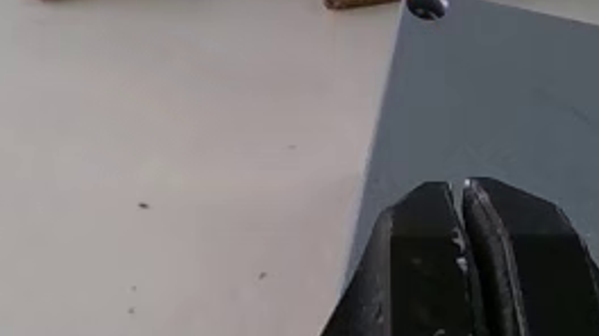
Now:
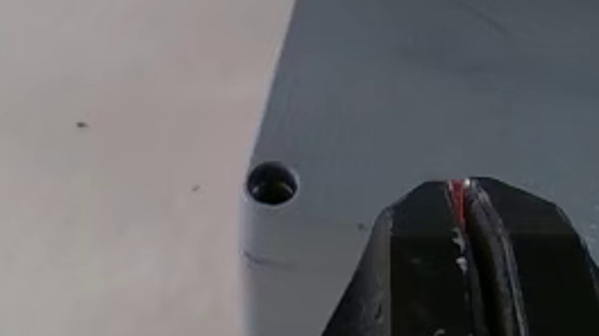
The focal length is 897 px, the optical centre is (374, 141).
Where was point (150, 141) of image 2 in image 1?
[218, 228]
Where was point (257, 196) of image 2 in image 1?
hidden
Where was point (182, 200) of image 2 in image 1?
[253, 293]
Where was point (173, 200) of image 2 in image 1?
[243, 293]
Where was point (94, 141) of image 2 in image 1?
[160, 227]
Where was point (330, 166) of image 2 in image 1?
hidden
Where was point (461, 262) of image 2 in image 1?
on the gripper
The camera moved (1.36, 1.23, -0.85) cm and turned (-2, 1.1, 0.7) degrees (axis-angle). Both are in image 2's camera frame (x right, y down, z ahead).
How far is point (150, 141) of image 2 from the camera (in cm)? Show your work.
Same point in image 1: (218, 228)
Lens distortion: small
With the camera's turn undone = (218, 228) rotated by (2, -1.1, -0.7) degrees = (202, 199)
Disparity in y = 199 - 141 = 58 px
Pixels from centre = 199 - 141 = 58 px
Depth = (focal length * move down - pixels from centre * move ahead) / disparity = (897 * 1.23 - 58 * (-0.85)) / 58 = (1103.31 - (-49.3)) / 58 = 1152.61 / 58 = 19.9 cm
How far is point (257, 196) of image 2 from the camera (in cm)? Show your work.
Same point in image 1: hidden, so can't triangulate
Depth by eye ~ 13.2 cm
